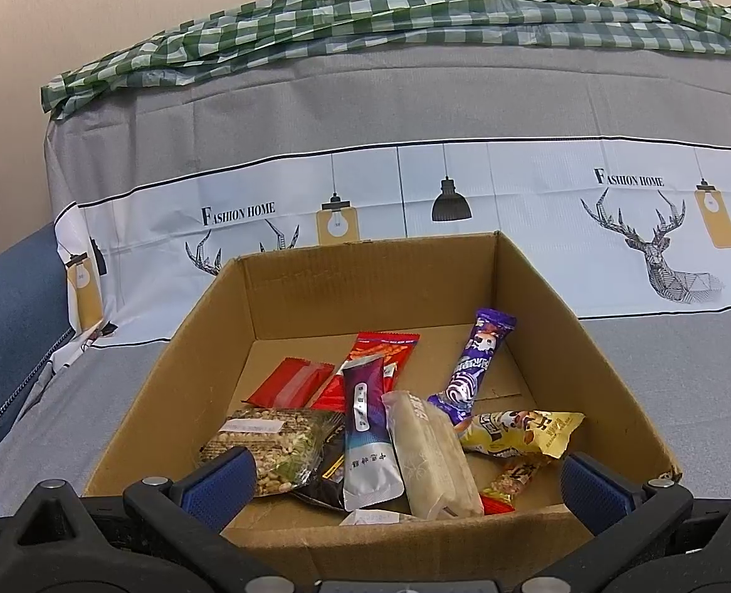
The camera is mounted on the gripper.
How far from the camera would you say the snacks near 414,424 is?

30.2 centimeters

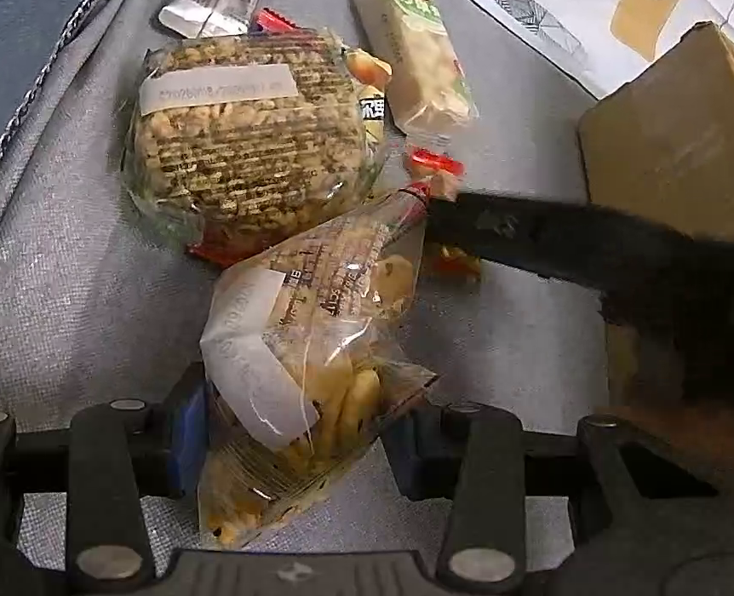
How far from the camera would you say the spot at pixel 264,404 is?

12.3 centimeters

